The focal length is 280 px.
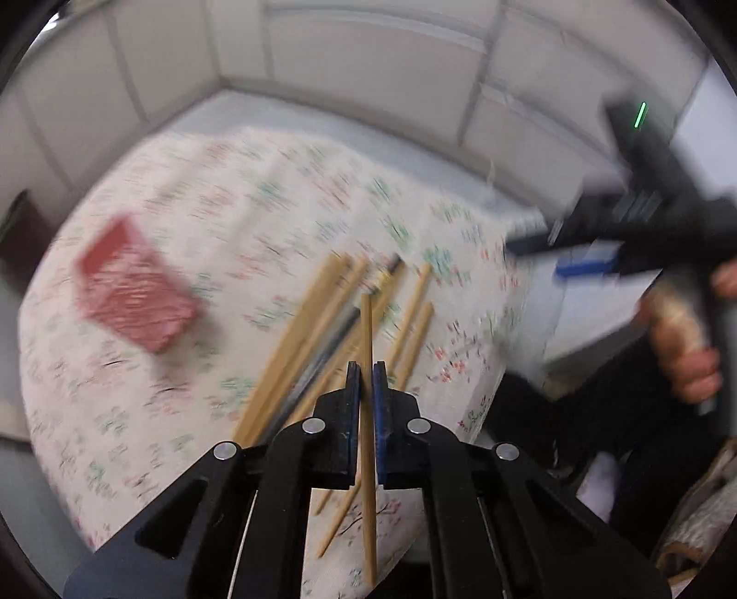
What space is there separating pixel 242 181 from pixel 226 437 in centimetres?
28.2

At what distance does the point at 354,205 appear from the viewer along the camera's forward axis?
292mm

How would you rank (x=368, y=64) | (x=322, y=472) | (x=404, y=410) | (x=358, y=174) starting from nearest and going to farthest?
1. (x=322, y=472)
2. (x=404, y=410)
3. (x=358, y=174)
4. (x=368, y=64)

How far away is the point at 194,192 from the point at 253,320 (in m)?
0.21

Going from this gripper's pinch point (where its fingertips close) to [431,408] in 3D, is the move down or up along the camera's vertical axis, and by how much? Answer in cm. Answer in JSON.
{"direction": "down", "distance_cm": 4.9}

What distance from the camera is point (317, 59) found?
64.3cm

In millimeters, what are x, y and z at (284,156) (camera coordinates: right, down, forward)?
(-109, -187, 321)

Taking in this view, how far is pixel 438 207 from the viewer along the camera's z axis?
0.986ft

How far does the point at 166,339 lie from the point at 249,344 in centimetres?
8.8

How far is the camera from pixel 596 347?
0.37 m

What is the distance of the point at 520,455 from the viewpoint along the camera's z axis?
61 millimetres

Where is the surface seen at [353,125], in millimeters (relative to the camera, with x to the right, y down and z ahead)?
(-51, -582, 809)

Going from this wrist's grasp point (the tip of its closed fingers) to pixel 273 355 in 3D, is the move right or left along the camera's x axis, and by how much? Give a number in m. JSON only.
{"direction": "left", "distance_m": 0.077}

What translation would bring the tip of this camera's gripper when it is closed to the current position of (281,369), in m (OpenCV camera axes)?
(-0.068, 0.019, 0.081)

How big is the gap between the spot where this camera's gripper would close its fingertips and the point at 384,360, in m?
0.10

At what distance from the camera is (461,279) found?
26.3 cm

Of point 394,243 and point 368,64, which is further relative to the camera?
point 368,64

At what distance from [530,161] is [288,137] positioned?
0.58 metres

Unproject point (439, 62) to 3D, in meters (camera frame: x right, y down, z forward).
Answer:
(0.172, -0.580, 0.491)

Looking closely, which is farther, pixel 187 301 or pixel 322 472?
pixel 187 301

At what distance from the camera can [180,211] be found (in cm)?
27.8

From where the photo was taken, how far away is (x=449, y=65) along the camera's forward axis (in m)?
0.48

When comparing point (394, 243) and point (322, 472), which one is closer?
point (322, 472)

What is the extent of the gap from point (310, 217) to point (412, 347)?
6.52 inches

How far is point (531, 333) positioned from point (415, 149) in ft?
2.02

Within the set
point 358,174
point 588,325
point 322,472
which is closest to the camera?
point 322,472

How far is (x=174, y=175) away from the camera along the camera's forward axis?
0.30 m
